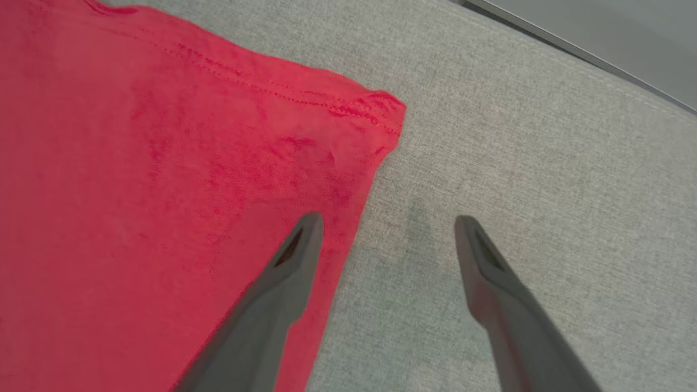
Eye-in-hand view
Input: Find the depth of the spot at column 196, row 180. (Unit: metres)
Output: 0.157 meters
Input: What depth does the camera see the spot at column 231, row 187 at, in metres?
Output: 0.157 meters
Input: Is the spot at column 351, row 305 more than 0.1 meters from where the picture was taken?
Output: yes
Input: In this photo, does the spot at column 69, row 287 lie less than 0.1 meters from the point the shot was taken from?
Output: no
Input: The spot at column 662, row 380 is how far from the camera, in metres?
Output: 0.165 meters
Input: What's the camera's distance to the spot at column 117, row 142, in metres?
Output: 0.155 meters
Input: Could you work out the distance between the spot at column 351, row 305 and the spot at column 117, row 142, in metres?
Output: 0.131 meters
